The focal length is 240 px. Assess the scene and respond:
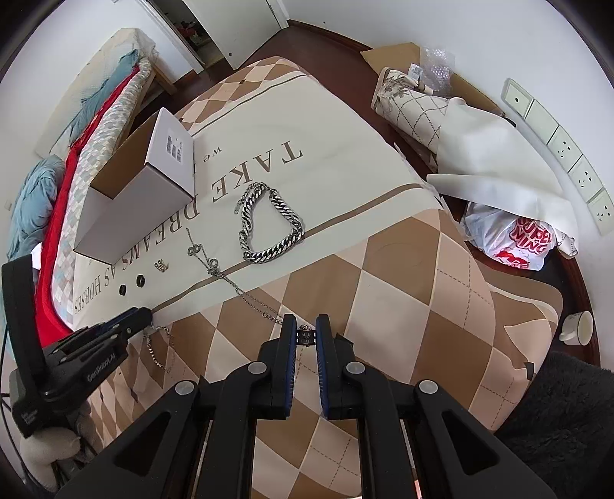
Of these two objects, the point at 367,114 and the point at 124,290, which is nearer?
the point at 124,290

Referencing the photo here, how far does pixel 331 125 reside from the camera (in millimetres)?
199

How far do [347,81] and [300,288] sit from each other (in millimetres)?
1107

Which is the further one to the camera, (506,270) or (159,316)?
(506,270)

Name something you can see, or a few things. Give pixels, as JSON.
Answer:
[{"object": "white cup", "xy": [578, 326]}, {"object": "thin silver necklace", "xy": [238, 288]}]

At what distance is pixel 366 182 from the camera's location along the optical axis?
170 mm

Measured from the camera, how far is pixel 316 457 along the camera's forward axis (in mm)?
123

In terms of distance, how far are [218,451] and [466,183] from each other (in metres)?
0.570

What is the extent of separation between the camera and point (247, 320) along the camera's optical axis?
0.168m

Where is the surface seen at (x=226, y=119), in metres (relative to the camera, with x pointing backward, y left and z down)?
(-0.256, 0.102, -0.184)

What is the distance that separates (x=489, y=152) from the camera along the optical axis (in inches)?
14.59

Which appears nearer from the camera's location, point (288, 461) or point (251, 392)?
point (251, 392)

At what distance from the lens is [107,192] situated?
0.265 meters

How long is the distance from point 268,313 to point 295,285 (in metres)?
0.028

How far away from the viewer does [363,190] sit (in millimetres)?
169

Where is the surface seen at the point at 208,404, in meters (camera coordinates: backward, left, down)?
(-0.060, 0.030, 0.045)

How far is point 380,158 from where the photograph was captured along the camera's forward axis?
17.2 centimetres

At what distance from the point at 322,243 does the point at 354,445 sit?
14.4 centimetres
